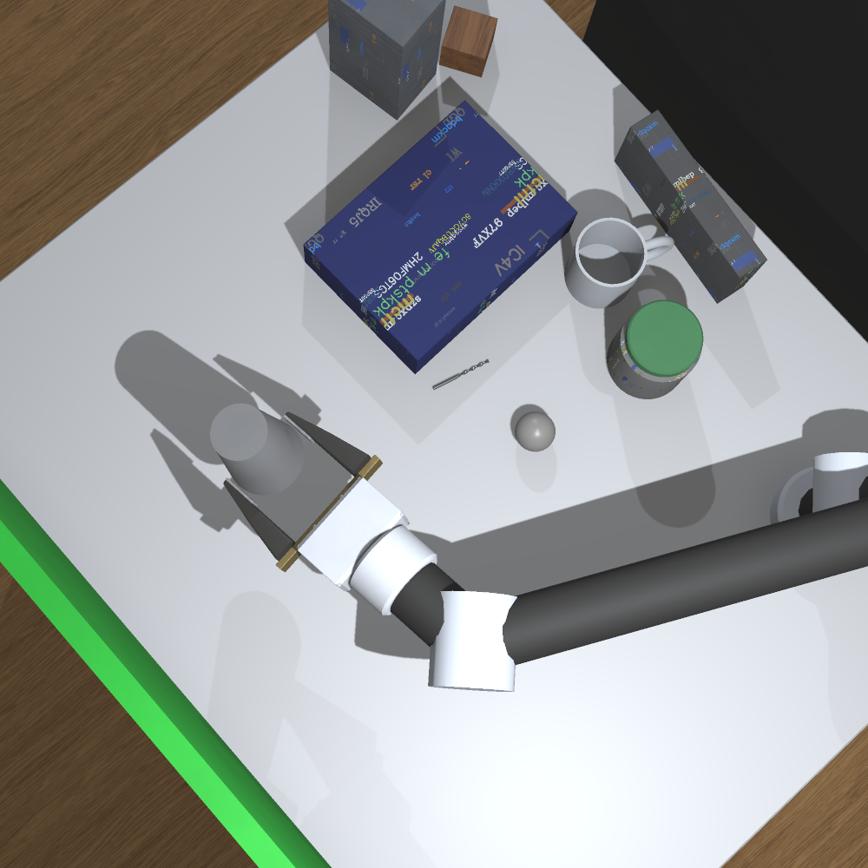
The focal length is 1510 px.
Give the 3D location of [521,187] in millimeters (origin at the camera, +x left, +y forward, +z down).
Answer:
(-86, 1484, -243)

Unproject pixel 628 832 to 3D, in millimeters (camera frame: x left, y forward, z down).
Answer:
(-185, 1430, 378)

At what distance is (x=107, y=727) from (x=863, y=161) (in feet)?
4.410

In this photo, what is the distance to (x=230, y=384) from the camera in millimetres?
1490

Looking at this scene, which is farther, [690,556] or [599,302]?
[599,302]

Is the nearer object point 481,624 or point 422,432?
point 481,624

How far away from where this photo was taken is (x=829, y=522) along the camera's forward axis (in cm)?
124.4

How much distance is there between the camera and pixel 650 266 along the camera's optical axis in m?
1.538

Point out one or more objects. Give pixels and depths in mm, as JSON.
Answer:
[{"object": "cube", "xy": [468, 41], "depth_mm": 1524}, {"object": "jar", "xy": [654, 349], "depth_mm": 1415}]

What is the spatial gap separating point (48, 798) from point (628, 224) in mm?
1296

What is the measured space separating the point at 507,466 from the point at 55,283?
1.587 ft

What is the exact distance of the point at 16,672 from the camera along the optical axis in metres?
2.246

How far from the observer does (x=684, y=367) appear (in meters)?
1.413

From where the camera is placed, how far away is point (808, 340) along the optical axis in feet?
5.027

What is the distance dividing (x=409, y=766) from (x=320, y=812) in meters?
0.094

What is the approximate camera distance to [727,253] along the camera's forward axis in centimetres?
144.8

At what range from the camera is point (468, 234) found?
147.2 centimetres
